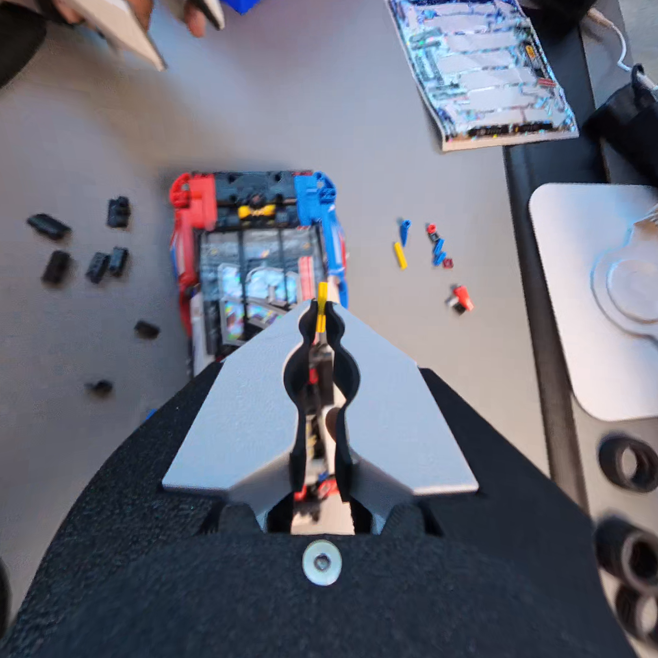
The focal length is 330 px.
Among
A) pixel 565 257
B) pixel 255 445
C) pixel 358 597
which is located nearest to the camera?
pixel 358 597

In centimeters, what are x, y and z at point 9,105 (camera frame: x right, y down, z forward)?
(-26.4, -18.3, 26.9)

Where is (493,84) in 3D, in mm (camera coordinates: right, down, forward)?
(169, -250, 342)

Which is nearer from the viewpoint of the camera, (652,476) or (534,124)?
(652,476)

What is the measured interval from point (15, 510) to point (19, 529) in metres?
0.01

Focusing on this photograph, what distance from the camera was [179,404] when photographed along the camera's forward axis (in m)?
0.08

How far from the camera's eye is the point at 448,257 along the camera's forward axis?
0.968 feet

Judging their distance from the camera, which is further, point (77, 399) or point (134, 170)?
point (134, 170)

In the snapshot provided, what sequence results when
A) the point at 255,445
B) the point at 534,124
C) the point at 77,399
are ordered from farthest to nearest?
the point at 534,124
the point at 77,399
the point at 255,445

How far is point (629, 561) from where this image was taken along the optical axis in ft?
0.82

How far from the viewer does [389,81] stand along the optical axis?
1.093 feet

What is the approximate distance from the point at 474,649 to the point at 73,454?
0.868 feet

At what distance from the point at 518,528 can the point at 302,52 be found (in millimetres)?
412

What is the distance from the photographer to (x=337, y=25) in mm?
340

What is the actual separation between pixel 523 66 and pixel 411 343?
333 millimetres

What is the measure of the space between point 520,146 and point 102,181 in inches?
15.39

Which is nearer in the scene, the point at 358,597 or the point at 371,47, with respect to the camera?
the point at 358,597

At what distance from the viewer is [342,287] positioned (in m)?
0.24

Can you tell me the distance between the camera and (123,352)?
23.8 centimetres

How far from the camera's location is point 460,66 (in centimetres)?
34.5

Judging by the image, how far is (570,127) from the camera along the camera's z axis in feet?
1.14

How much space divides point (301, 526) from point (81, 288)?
238 mm

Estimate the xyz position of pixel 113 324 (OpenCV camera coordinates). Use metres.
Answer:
(-0.160, -0.003, 0.241)
